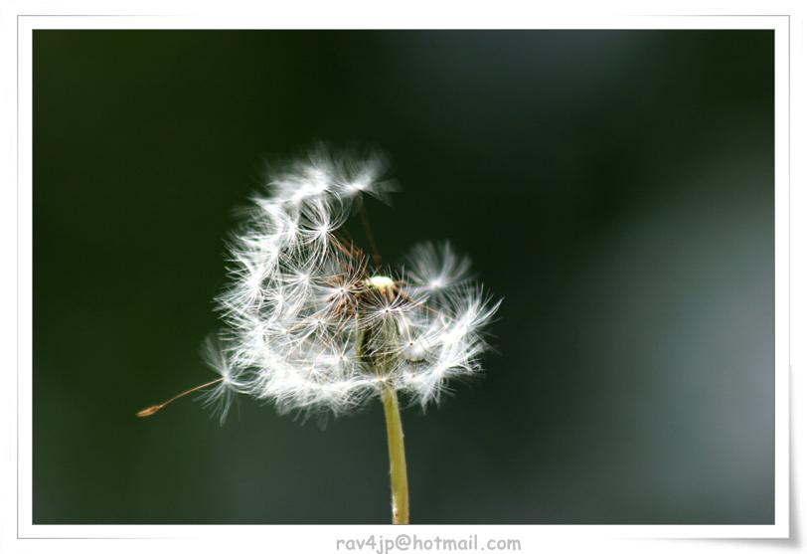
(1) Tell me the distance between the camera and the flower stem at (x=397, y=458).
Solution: 15.6 cm
